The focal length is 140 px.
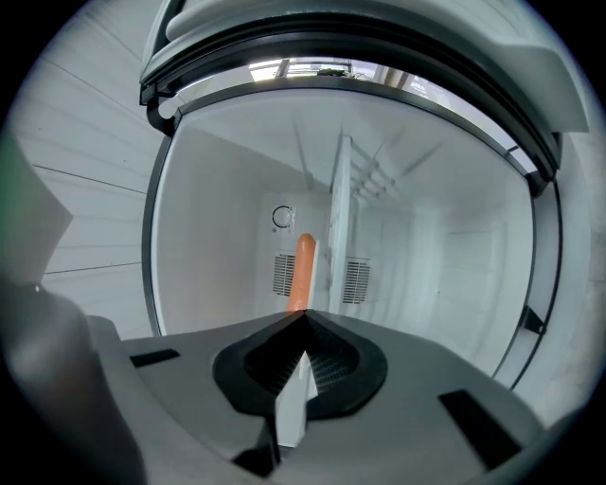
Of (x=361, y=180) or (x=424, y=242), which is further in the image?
(x=424, y=242)

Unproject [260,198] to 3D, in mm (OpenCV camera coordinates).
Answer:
(-86, -84, 271)

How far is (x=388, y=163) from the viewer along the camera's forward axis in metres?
0.14

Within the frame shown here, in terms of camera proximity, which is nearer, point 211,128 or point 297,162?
point 211,128

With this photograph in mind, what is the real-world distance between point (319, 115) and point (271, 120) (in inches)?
1.65

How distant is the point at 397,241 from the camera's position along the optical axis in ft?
0.87

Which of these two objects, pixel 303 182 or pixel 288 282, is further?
pixel 288 282

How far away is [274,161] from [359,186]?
0.14 metres

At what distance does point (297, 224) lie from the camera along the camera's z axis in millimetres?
287

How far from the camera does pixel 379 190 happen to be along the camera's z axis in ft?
0.71

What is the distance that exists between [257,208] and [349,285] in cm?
23.9

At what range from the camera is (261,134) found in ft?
0.38

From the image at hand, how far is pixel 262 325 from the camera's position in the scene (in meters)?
0.08

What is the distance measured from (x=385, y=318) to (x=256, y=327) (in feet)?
1.01

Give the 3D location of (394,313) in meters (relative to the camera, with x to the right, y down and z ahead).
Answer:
(0.199, 0.160, 0.265)

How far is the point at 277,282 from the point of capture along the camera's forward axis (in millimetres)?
293

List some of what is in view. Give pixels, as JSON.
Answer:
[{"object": "orange food", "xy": [304, 269]}]

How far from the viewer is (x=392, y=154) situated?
0.12 m
